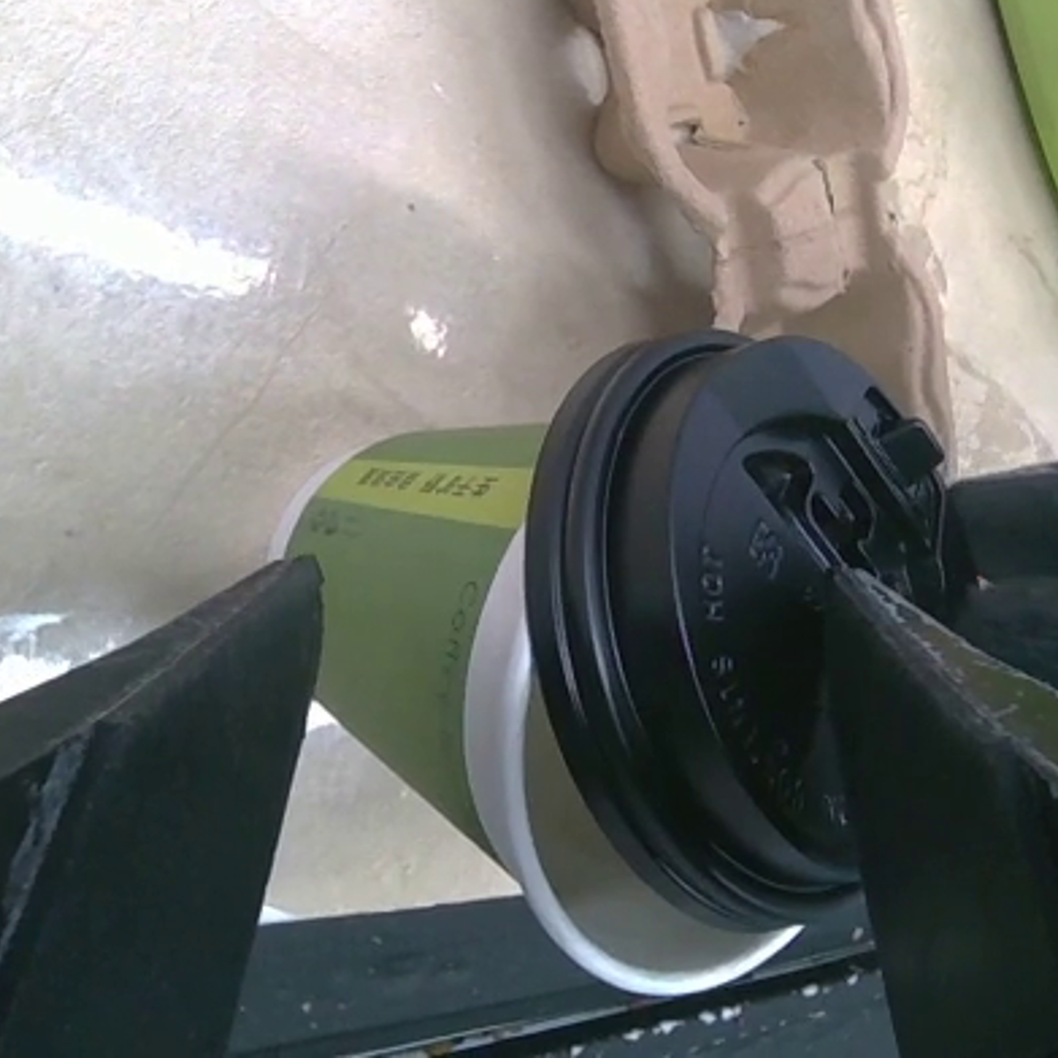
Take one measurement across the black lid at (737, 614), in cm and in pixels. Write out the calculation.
Actual span ≈ 7.9 cm
Endpoints: (737, 336), (737, 926)
Span in the image = 926 - 336 = 590 px
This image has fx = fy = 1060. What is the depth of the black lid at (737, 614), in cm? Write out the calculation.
Depth = focal length · actual span / span in the image = 1060 · 7.9 / 590 = 14.2 cm
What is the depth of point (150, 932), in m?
0.094
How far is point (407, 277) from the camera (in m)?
0.239
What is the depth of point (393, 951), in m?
0.247
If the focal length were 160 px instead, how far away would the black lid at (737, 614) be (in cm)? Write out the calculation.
Depth = focal length · actual span / span in the image = 160 · 7.9 / 590 = 2.1 cm
